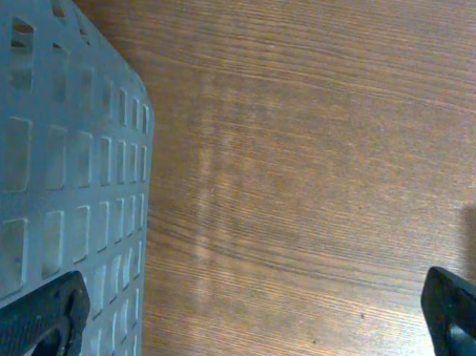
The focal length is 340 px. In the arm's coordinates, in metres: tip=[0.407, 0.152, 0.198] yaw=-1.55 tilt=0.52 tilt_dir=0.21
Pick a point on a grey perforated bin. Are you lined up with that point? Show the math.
Grey perforated bin: pixel (38, 114)
Spot straight below the gripper: (281, 217)
Gap right in the image ≈ -0.089 m
Gap up in the image ≈ 0.056 m
Image right, in the arm's axes = (cos(yaw), sin(yaw)) = (cos(-1.55), sin(-1.55)) = (0.021, -1.000)
Image up, in the arm's axes = (-sin(yaw), cos(yaw)) = (1.000, 0.021)
Move = gap right * image right + gap up * image up = -0.089 * (0.021, -1.000) + 0.056 * (1.000, 0.021) = (0.054, 0.090) m
Goal = tip + move = (0.407, 0.152) + (0.054, 0.090) = (0.461, 0.242) m
Distance to move = sqrt(0.054^2 + 0.090^2) = 0.105 m
Lined up (within 0.02 m)? 0.105 >= 0.02, so no
